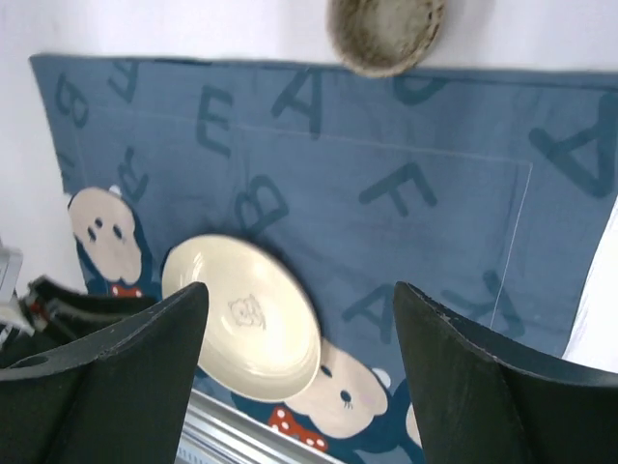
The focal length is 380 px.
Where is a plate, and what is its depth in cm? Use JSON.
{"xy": [261, 347], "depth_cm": 42.4}
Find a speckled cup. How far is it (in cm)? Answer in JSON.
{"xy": [380, 38], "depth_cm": 26.1}
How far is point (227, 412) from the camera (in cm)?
50.9
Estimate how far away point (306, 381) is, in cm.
38.2
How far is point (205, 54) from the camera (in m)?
0.333
